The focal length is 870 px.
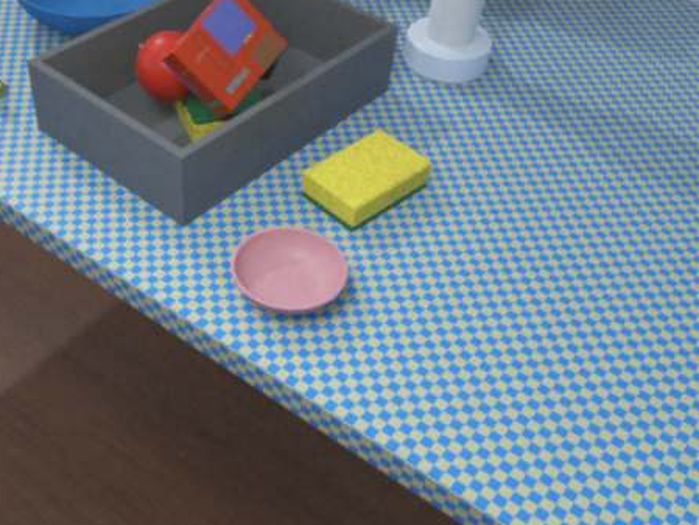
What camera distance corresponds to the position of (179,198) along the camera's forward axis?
0.718 m

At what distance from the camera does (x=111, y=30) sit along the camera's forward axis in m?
0.816

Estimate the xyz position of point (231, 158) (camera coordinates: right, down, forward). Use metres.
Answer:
(-0.103, -0.090, 0.744)

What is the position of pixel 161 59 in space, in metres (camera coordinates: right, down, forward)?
(-0.167, -0.179, 0.755)

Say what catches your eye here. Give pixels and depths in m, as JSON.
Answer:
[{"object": "sponge", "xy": [365, 179], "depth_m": 0.765}, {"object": "box", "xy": [224, 52], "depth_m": 0.753}]

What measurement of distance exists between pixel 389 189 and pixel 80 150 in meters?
0.287

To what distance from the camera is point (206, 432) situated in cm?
134.7

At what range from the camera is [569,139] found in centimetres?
89.4

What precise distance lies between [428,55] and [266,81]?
0.172 m

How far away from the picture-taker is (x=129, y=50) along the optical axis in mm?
851

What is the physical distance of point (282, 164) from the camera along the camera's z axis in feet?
2.676

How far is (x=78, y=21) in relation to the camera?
0.872 meters

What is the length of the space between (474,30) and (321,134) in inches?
8.26

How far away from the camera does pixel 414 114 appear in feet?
2.943
